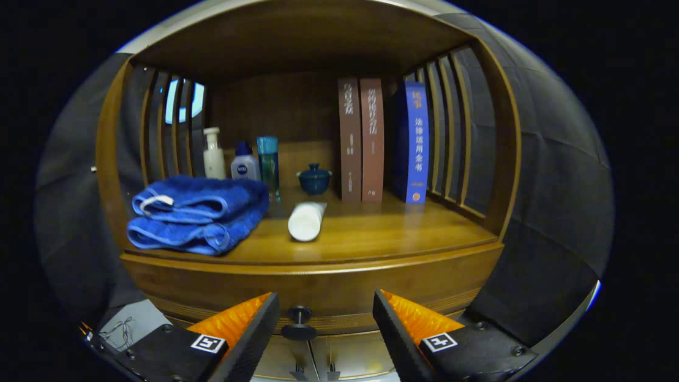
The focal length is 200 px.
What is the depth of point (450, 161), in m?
0.301
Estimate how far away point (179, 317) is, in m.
0.181
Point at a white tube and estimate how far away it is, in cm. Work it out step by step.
Pixel: (304, 223)
Endpoints: (290, 216), (320, 223)
Span in the image = sqrt((320 - 290)^2 + (223 - 216)^2) = 31 px
Real span: about 3.3 cm
Depth = focal length * real span / span in the image = 200 * 3.3 / 31 = 21.3 cm
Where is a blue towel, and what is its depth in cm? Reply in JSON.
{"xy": [206, 237], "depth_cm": 17.5}
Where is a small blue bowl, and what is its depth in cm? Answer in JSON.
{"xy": [315, 177], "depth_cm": 38.6}
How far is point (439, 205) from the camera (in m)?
0.334
